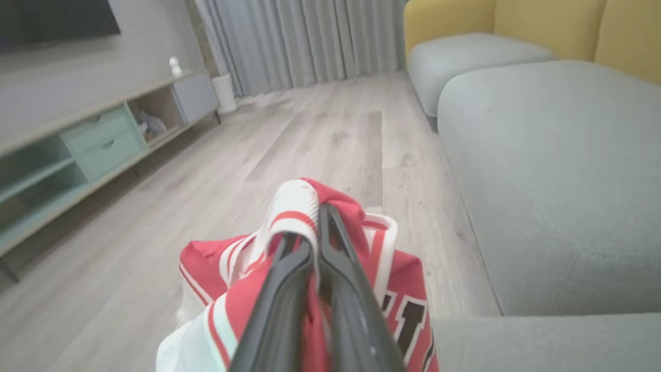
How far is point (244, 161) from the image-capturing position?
180.5 cm

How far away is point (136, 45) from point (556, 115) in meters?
2.70

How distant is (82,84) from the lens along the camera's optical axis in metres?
1.78

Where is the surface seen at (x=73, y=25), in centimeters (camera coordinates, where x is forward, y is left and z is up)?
(165.5, 155.0, 97.7)

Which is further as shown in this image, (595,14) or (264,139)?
(264,139)

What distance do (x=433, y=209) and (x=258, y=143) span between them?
133.6cm

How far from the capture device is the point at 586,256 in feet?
1.37

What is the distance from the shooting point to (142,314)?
889 millimetres

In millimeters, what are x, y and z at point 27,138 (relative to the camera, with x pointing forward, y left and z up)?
(1186, 1331, 213)

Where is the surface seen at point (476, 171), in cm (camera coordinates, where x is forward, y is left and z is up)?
(75.5, -36.3, 3.6)

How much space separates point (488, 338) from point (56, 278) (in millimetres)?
1526

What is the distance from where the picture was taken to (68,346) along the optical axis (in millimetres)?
819

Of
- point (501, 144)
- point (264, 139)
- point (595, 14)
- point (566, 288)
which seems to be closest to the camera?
point (566, 288)

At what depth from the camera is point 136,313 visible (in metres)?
0.89

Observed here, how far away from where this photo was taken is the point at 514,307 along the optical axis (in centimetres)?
53.5

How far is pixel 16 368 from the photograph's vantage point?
2.516 feet

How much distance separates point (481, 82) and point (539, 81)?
177mm

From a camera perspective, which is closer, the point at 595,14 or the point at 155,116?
the point at 595,14

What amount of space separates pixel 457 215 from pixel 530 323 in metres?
0.76

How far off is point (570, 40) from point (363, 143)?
1.03 m

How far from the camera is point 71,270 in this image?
1.14 meters

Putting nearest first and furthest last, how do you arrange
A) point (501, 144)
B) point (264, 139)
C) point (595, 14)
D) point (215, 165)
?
point (501, 144) → point (595, 14) → point (215, 165) → point (264, 139)

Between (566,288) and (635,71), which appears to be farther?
(635,71)
